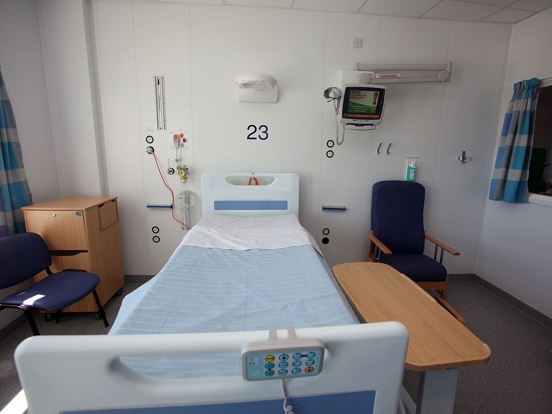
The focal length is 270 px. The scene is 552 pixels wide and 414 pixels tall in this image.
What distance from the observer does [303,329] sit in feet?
2.13

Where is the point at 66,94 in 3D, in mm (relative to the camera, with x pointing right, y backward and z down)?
(-1968, -2492, -1054)

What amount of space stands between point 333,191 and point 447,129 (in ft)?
4.33

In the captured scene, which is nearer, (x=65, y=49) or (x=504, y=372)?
(x=504, y=372)

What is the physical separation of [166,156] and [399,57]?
2483 mm

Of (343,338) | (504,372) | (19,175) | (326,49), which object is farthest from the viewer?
(326,49)

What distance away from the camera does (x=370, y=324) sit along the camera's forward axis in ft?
2.26

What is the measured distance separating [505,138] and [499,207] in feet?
2.29

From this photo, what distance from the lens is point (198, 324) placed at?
3.48 feet

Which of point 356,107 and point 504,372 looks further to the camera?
point 356,107

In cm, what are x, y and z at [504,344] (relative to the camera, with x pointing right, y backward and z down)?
(177, -206, 106)

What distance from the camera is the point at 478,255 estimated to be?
299 centimetres

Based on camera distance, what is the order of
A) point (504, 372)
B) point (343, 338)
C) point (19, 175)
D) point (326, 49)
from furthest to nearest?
point (326, 49), point (19, 175), point (504, 372), point (343, 338)

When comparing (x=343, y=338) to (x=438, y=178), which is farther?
(x=438, y=178)

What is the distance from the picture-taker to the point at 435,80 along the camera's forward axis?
2.43m

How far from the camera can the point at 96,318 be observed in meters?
2.28

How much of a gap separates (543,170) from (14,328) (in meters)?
5.02

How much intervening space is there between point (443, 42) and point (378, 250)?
214cm

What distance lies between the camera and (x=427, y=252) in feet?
9.72

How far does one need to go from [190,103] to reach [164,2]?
878 mm

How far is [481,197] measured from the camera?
290 centimetres

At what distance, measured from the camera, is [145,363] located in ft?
2.85

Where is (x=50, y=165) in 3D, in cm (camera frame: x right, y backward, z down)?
(-215, -254, -39)
